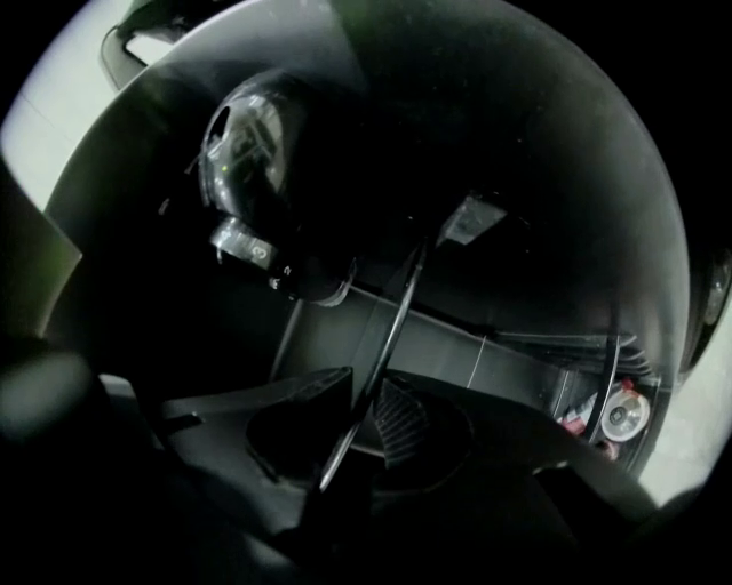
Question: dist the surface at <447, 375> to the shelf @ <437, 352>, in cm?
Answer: Roughly 4.9 cm in a straight line.

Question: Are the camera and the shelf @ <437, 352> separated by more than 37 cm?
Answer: Nope

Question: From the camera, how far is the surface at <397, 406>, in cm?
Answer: Roughly 7.9 cm.

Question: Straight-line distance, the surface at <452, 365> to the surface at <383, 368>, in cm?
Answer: It's about 24.7 cm.

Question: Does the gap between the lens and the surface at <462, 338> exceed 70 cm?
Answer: Nope

